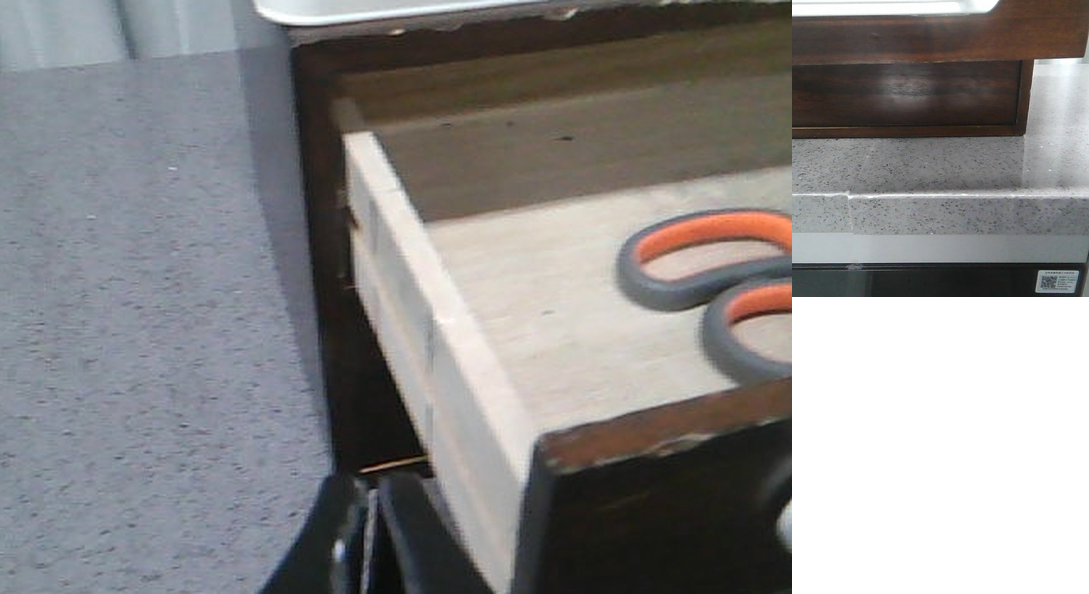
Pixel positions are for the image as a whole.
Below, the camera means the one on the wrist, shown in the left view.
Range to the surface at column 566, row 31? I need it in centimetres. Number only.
25.9
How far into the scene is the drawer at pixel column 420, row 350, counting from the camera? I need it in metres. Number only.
0.227
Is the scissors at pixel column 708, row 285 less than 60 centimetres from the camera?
Yes.
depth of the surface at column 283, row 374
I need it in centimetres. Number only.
43.2
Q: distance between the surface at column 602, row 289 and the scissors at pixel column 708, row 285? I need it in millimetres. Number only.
34
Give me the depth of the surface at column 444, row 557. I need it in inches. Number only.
3.5
